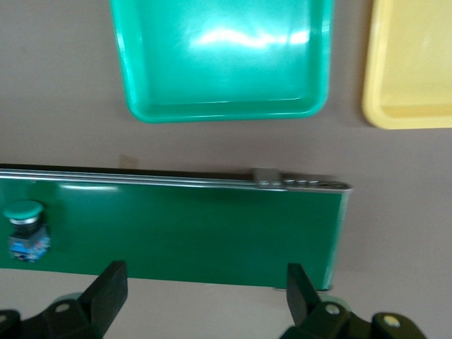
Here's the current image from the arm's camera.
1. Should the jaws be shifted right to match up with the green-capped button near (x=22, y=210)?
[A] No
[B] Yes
A
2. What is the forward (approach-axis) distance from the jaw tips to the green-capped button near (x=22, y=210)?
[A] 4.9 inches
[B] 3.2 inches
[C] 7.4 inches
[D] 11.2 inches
C
